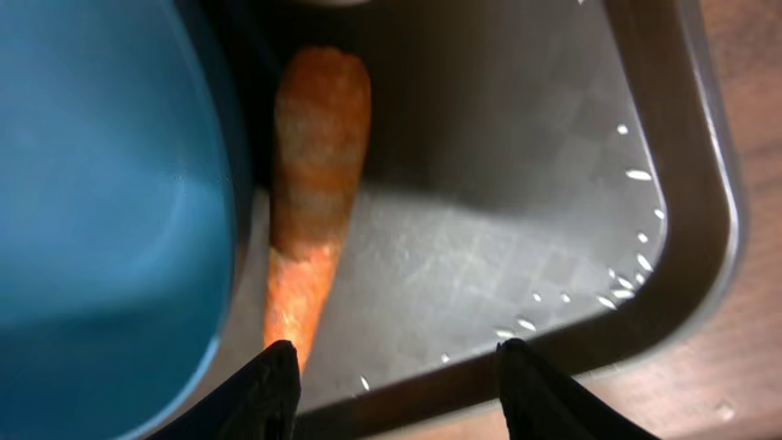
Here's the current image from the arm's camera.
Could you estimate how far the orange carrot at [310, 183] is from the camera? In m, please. 0.115 metres.
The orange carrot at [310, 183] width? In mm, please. 24 millimetres.
